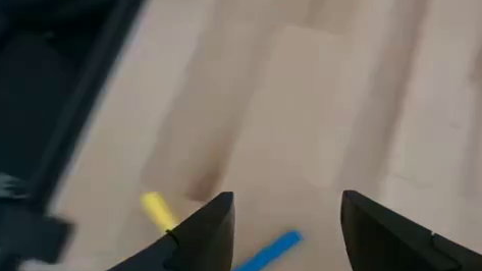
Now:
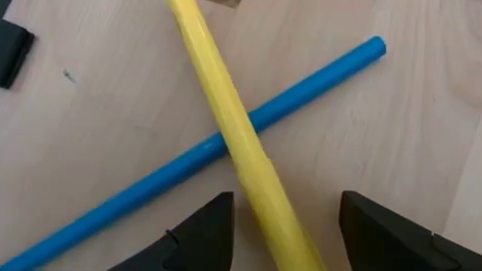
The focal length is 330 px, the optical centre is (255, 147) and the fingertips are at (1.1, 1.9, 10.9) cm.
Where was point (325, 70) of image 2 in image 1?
[264, 252]
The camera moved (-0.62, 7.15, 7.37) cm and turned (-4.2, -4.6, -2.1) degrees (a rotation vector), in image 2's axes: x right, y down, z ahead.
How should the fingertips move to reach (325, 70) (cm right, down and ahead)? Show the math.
Match in image 1: (264, 252)
Lens distortion: small
Without the rotation = (264, 252) rotated by (4.2, 4.6, 2.1) degrees = (287, 227)
Shift in y = 227 - 70 = 157 px
Pixels from centre = 227 - 147 = 80 px
Depth = (focal length · move down - pixels from centre · move ahead) / shift = (330 · 7.15 - 80 · 7.37) / 157 = (2359.5 - 589.6) / 157 = 1769.9 / 157 = 11.3 cm
Right of the camera = (x - centre x) · depth / focal length = (325 - 255) · 11.3 / 330 = 2.4 cm
Down from the camera = (y - centre y) · depth / focal length = (70 - 147) · 11.3 / 330 = -2.6 cm
Offset = (right, down, depth) - fingertips = (2.4, -2.6, 11.3) - (1.1, 1.9, 10.9) = (1.3, -4.5, 0.4) cm
Between the fingers? no
